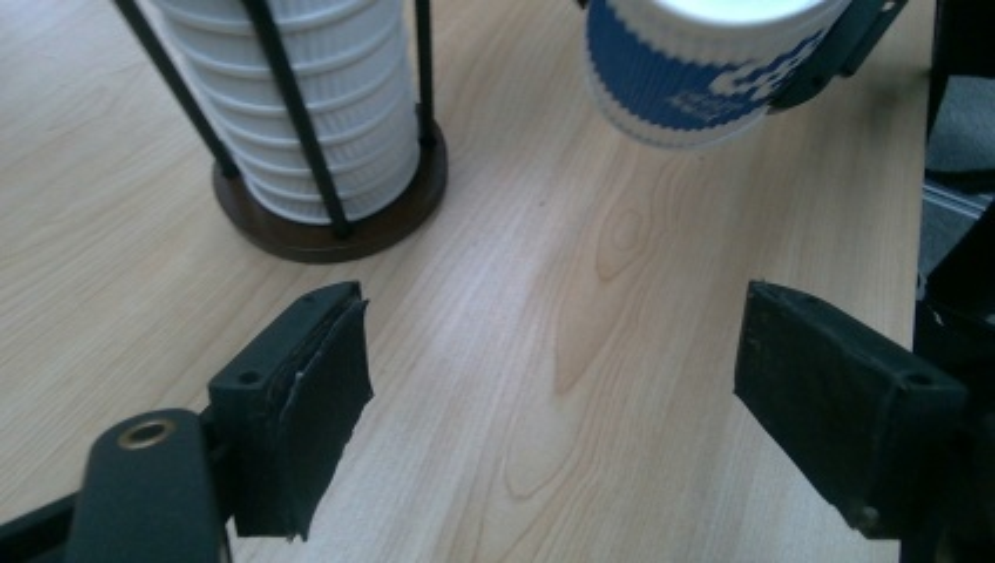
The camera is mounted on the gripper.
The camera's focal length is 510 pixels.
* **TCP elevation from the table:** 8.8 centimeters
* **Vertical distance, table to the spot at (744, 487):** 0.0 centimeters
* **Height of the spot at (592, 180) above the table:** 0.0 centimeters
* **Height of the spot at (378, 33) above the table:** 8.7 centimeters
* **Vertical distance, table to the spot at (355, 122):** 6.0 centimeters
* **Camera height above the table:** 18.7 centimeters
